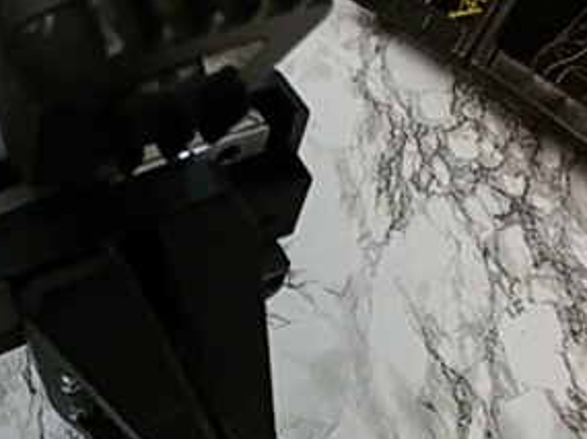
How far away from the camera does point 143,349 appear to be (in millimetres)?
123

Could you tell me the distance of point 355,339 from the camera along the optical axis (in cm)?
39.5

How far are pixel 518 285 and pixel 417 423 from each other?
0.374 feet

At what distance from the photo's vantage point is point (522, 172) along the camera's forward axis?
1.571 feet

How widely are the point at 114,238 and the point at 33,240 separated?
0.015 m

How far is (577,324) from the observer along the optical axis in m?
0.404

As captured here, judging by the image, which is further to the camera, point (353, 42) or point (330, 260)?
point (353, 42)

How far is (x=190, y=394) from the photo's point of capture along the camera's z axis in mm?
126

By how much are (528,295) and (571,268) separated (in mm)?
39

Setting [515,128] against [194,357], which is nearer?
[194,357]

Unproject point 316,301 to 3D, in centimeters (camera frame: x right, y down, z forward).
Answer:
(1.3, 4.7, 41.0)

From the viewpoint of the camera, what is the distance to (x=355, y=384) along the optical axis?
378mm

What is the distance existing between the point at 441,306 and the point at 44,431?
23.6cm

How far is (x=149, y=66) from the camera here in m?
0.071

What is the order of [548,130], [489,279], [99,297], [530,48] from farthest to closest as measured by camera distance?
[530,48] > [548,130] > [489,279] > [99,297]

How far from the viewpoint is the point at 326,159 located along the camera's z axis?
1.578 ft

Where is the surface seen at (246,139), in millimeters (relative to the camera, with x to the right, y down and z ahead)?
(-10, -18, 155)

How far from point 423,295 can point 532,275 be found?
2.91 inches

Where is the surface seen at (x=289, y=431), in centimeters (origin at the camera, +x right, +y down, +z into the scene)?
(-0.1, 10.9, 35.9)

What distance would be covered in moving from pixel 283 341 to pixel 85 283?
0.915 ft

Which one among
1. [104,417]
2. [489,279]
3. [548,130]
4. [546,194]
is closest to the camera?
[104,417]

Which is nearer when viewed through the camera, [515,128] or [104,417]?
[104,417]

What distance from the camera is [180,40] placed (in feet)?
0.215
